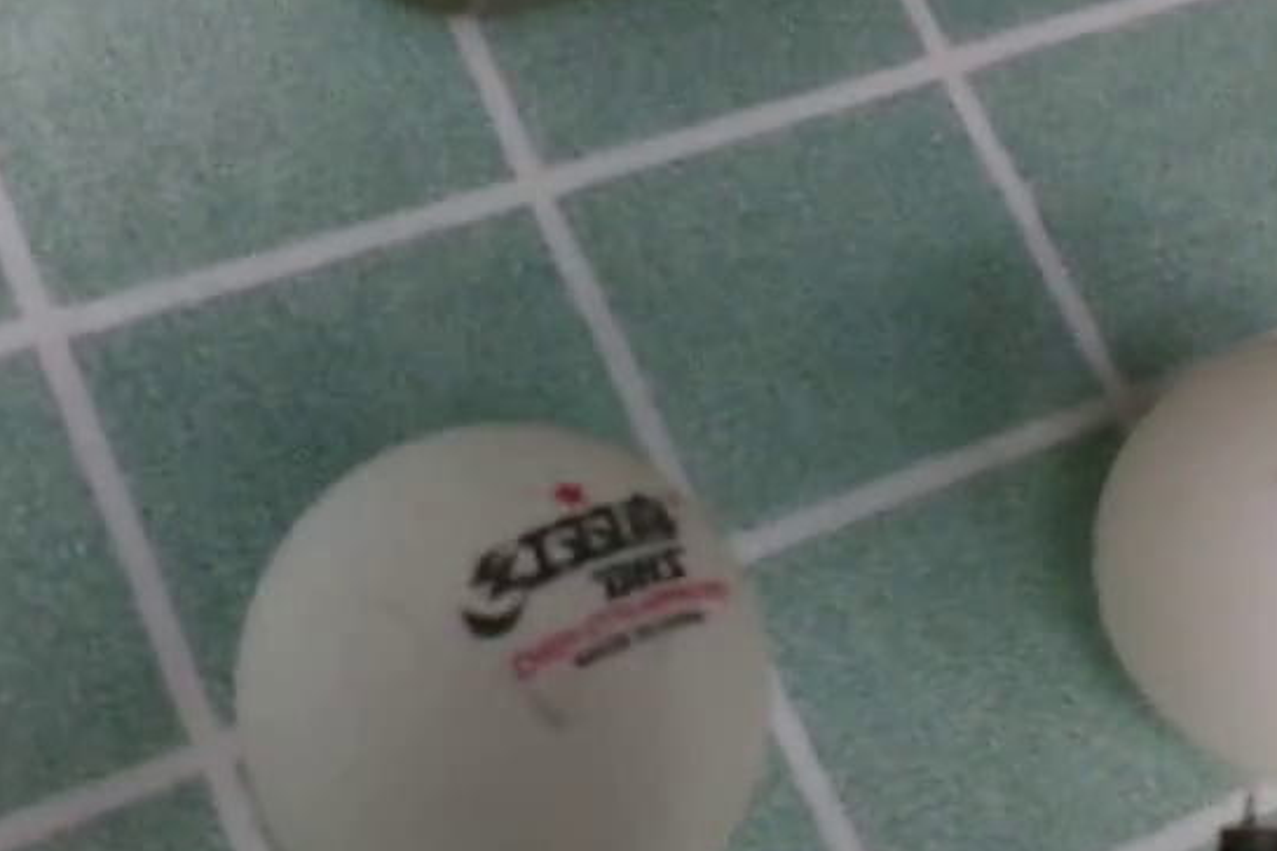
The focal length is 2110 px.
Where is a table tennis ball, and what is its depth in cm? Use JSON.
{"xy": [509, 669], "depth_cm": 14.0}
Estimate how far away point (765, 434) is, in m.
0.196
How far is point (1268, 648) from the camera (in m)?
0.172
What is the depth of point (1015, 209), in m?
0.214
